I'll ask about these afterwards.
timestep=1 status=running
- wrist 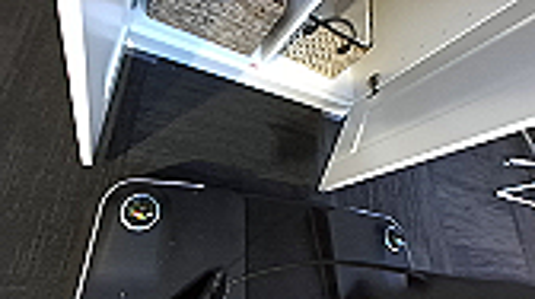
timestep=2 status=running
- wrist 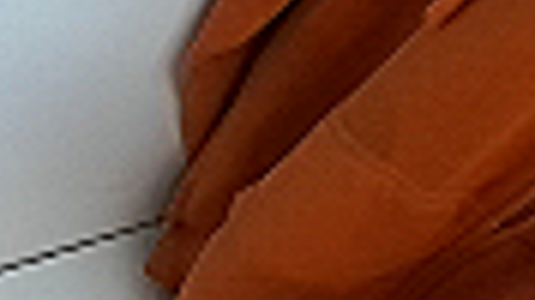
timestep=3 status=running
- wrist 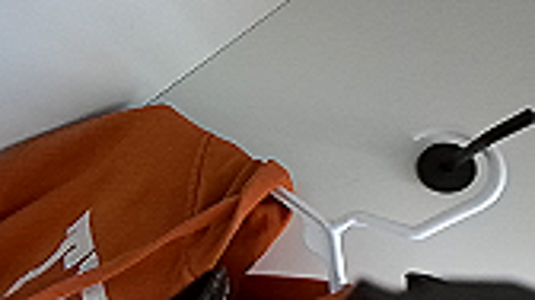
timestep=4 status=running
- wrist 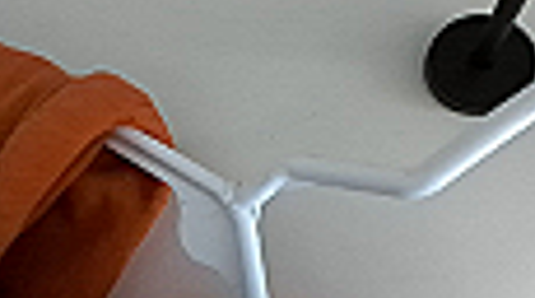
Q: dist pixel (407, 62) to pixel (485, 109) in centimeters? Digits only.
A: 3.9
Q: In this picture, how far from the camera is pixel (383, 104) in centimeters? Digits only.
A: 18.5
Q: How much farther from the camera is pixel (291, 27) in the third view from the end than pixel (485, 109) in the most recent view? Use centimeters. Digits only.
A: 21.1
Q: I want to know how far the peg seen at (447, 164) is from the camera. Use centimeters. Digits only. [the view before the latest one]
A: 23.5
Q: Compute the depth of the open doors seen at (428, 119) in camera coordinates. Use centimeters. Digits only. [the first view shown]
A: 65.4
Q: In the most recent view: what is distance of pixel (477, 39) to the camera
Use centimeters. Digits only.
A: 17.9
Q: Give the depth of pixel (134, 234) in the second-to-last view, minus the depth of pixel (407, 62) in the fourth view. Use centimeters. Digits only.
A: 4.4
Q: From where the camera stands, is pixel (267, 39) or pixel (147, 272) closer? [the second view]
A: pixel (267, 39)
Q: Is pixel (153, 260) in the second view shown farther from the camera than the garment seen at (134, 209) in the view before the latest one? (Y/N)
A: Y
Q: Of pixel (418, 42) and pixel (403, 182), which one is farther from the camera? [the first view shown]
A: pixel (403, 182)
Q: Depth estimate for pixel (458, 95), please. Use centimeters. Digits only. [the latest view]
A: 17.7
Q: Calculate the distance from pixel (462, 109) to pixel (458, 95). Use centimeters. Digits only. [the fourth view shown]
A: 0.6
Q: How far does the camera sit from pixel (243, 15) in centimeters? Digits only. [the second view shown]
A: 37.2
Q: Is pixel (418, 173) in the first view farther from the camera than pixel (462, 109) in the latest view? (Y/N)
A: Y
